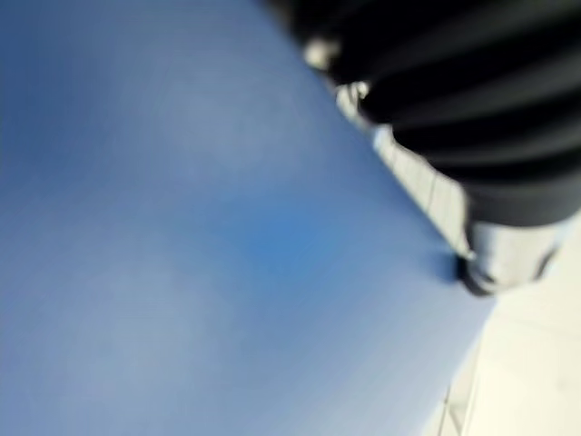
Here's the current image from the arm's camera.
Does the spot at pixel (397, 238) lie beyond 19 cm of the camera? nope
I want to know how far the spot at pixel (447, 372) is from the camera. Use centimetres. 18.5
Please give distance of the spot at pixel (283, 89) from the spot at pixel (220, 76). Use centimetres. 1.2
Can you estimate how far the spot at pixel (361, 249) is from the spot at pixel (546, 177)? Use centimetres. 8.1
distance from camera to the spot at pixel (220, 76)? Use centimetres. 4.4
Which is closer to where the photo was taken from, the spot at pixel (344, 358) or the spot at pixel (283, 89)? spot at pixel (283, 89)
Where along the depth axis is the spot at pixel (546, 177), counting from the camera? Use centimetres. 11.0
